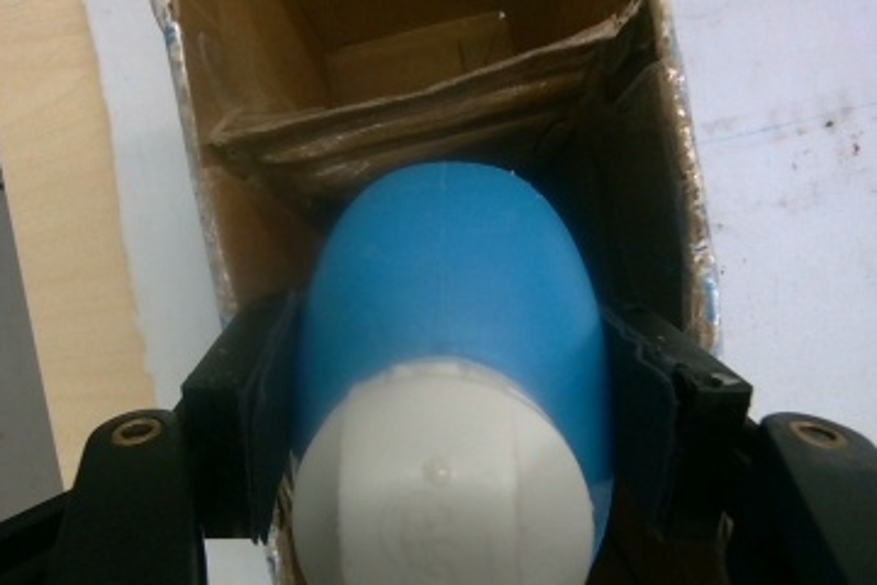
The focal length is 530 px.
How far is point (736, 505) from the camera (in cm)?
6.9
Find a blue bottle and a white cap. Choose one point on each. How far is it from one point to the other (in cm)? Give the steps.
Blue bottle: at (454, 393), depth ≈ 6.2 cm
White cap: at (442, 491), depth ≈ 5.4 cm
Offset across the image ≈ 0.9 cm
Depth offset = 6.2 - 5.4 = 0.8 cm
Straight-line distance = √(offset across the image² + depth offset²) = √(0.9² + 0.8²) = 1.2 cm
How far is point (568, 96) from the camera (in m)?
0.14
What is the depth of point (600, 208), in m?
0.15
